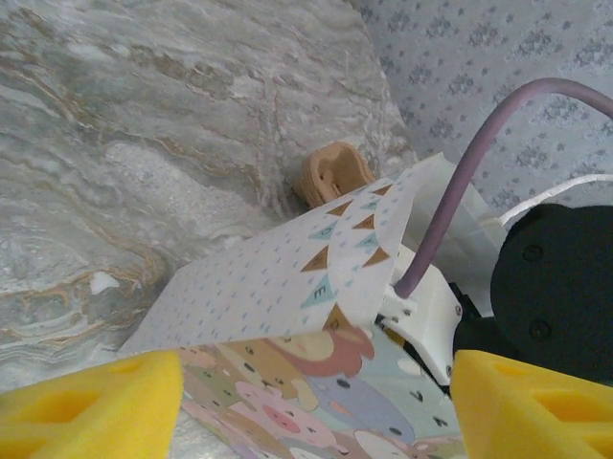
Q1. Find the distance between point column 474, row 160 and the camera.
A1. 0.145 m from the camera.

Q2. Tell me if point column 188, row 371 is beyond 0.12 m from the camera. (yes/no)
A2. Yes

Q3. Say how far point column 57, row 369 is from point column 363, row 372.
A3. 0.255 m

Q4. Can you tell how far point column 20, row 177 is from the camera?
A4. It's about 0.293 m away.

Q5. Is the camera closer to point column 394, row 282 than to point column 193, row 88? (yes/no)
A5. Yes

Q6. For point column 57, row 369 and point column 363, row 372, whose distance to the camera is larger?
A6. Point column 57, row 369 is further.

Q7. Based on this photo, what's the distance between point column 474, row 160 and point column 20, row 177?
A7. Around 0.328 m.

